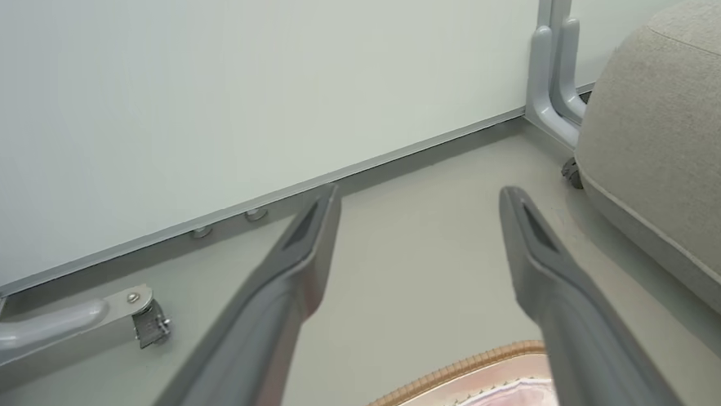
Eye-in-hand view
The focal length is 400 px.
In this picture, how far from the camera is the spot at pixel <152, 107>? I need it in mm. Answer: Around 536 mm
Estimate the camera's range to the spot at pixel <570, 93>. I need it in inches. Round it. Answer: Around 29 in
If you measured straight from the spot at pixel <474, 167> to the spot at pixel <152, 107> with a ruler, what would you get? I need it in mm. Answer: Around 541 mm
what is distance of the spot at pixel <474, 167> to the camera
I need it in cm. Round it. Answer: Around 76 cm
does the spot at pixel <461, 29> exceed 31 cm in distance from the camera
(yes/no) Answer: Yes
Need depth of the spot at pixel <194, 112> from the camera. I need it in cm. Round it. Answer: Around 56 cm
